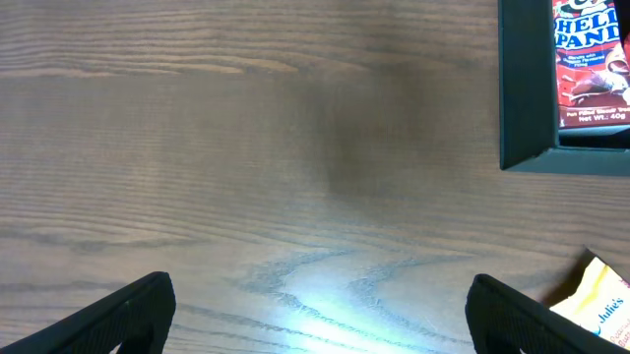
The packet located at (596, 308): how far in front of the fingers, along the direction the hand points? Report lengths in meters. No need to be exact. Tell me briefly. The packet located at (596, 308): 0.11 metres.
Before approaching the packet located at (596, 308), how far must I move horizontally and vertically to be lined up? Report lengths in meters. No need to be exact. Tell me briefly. Slide 0.22 metres right and 0.13 metres down.
